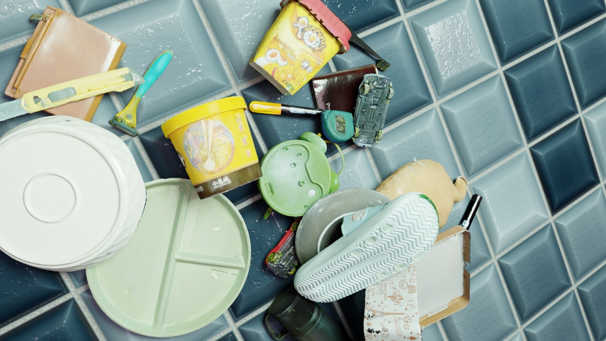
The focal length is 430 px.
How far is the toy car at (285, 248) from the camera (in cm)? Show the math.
Opposite edges: (301, 217), (265, 264)
True size across the view ~ 9.4 cm
Apparent size = sqrt((301 - 265)**2 + (264 - 217)**2) = 59 px
Distance from the camera = focal length * true size / apparent size = 430 * 9.4 / 59 = 68.5 cm
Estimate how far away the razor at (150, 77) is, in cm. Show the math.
Opposite edges: (172, 52), (117, 128)
True size across the view ~ 13.3 cm
Apparent size = sqrt((172 - 117)**2 + (128 - 52)**2) = 94 px
Distance from the camera = focal length * true size / apparent size = 430 * 13.3 / 94 = 60.8 cm
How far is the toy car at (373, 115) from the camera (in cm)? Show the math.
Opposite edges: (381, 74), (360, 146)
True size across the view ~ 12.3 cm
Apparent size = sqrt((381 - 360)**2 + (146 - 74)**2) = 75 px
Distance from the camera = focal length * true size / apparent size = 430 * 12.3 / 75 = 70.5 cm
